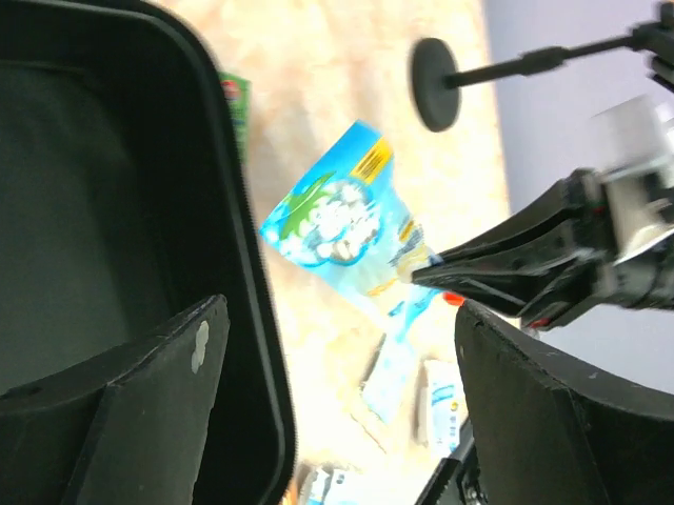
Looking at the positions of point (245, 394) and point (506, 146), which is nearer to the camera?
point (245, 394)

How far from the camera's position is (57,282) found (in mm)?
229

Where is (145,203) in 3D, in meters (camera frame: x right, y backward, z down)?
(-0.110, -0.260, -0.028)

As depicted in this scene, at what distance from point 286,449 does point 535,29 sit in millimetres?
740

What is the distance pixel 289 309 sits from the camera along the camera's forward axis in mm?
370

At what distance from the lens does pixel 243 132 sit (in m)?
0.316

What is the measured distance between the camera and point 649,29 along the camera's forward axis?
1.304 feet

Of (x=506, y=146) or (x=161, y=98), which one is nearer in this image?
(x=161, y=98)

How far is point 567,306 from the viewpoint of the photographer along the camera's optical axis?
0.938 feet

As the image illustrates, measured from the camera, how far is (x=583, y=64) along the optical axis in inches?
27.43

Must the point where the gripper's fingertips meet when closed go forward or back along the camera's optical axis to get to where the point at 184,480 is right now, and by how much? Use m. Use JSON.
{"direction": "back", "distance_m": 0.039}

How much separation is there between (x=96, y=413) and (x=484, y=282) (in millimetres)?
279

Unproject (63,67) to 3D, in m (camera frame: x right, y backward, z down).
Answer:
(-0.138, -0.227, -0.093)

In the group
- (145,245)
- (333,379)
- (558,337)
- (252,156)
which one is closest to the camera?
(145,245)

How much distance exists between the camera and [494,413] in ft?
0.358

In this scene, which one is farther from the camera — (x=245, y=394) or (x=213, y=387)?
(x=245, y=394)

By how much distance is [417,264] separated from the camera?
311 mm

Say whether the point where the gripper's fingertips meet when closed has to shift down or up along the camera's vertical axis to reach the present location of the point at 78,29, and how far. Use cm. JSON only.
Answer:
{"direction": "up", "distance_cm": 11.3}

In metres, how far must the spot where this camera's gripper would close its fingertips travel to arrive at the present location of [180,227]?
0.137

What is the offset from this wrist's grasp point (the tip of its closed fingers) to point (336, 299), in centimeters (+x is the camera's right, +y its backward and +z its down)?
(-0.1, -26.9, 2.4)

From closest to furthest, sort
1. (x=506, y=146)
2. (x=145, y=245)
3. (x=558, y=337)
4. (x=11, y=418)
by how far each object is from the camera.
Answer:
(x=11, y=418), (x=145, y=245), (x=506, y=146), (x=558, y=337)

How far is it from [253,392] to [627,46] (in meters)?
0.452

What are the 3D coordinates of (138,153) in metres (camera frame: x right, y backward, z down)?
(-0.110, -0.251, -0.055)

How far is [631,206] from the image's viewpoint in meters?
0.222

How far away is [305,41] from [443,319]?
1.238 ft

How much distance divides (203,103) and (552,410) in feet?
0.633

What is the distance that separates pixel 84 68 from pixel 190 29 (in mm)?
73
